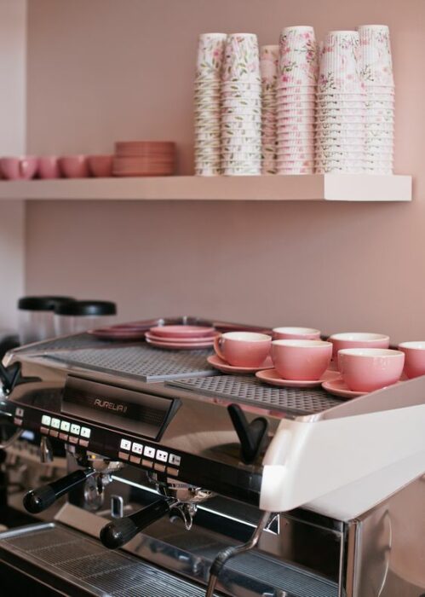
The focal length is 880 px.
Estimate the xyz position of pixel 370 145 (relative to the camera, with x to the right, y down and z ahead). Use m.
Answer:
(0.26, -0.25, 1.46)

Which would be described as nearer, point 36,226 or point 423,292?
point 423,292

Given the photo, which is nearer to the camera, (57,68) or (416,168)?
(416,168)

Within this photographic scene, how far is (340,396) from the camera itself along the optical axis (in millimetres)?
1123

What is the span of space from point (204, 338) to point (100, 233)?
0.80 m

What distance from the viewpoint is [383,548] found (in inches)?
44.2

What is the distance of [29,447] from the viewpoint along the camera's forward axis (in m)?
1.73

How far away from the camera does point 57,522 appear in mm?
1515

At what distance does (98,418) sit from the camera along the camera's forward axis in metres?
1.23

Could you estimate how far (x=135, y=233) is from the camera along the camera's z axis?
2.12m

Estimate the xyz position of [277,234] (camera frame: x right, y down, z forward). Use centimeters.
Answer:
(13, -13, 180)

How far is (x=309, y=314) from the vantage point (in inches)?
68.9

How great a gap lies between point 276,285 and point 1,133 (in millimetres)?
970

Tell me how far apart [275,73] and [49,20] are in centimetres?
96

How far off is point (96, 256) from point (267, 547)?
3.90ft

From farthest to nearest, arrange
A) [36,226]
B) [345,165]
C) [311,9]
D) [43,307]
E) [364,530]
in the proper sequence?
[36,226] > [43,307] > [311,9] > [345,165] > [364,530]

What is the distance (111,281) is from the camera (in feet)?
7.21

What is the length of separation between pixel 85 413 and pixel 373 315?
632 millimetres

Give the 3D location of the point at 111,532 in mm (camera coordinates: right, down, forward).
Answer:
(-124, 287, 1075)

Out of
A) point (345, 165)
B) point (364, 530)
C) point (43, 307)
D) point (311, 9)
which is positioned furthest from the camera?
point (43, 307)

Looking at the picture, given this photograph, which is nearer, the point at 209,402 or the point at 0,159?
the point at 209,402

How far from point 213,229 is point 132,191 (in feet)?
0.84

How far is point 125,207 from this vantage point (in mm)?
2143
